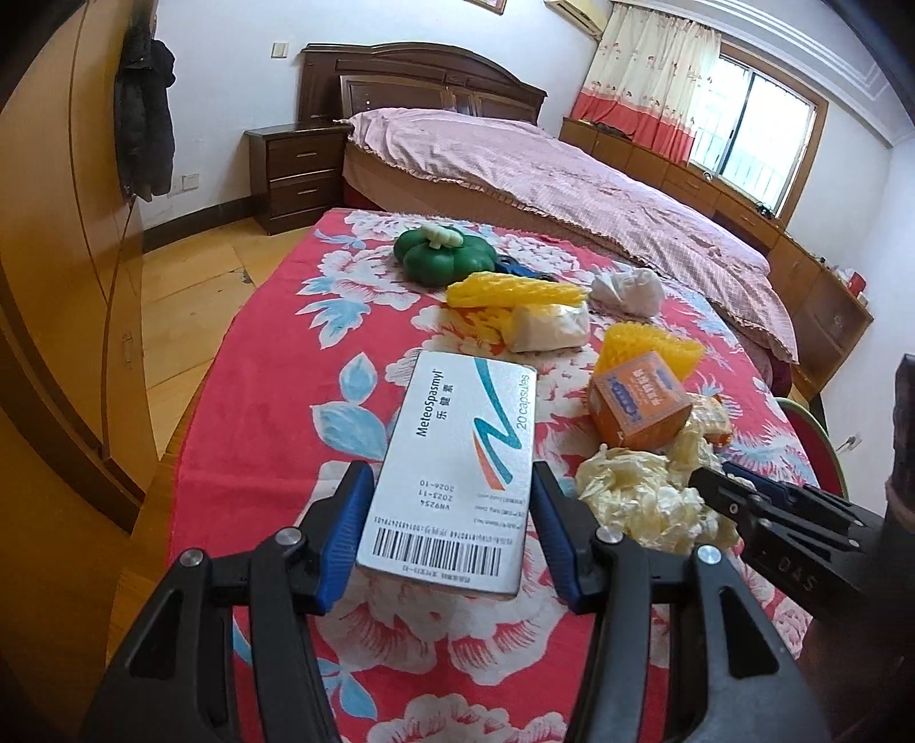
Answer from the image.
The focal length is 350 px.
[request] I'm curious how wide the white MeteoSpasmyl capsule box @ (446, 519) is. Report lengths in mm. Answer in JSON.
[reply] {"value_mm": 47}
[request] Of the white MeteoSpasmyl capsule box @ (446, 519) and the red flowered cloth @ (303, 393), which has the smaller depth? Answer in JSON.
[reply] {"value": "white MeteoSpasmyl capsule box"}
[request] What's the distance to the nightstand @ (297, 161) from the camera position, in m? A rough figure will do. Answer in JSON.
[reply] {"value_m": 1.26}
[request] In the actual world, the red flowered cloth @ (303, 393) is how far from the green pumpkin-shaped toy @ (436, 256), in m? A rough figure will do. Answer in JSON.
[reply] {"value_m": 0.16}
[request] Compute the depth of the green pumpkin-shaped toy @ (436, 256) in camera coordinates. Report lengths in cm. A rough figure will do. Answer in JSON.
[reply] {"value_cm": 28}
